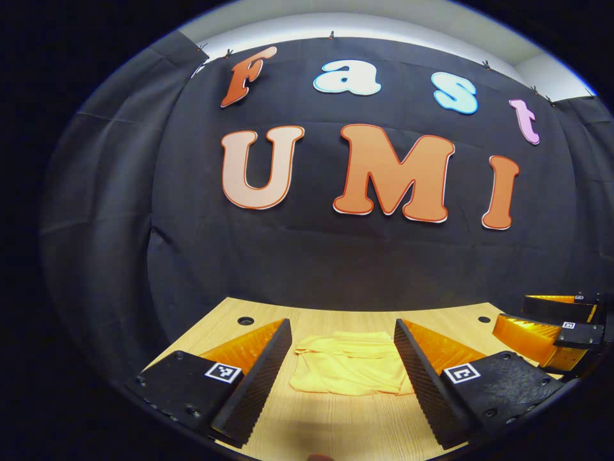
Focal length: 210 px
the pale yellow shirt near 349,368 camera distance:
37.9 centimeters
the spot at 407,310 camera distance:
59.9 centimeters
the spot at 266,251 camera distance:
62.5 centimeters
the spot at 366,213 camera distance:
55.2 centimeters
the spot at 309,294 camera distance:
63.3 centimeters
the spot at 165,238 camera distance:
68.6 centimeters
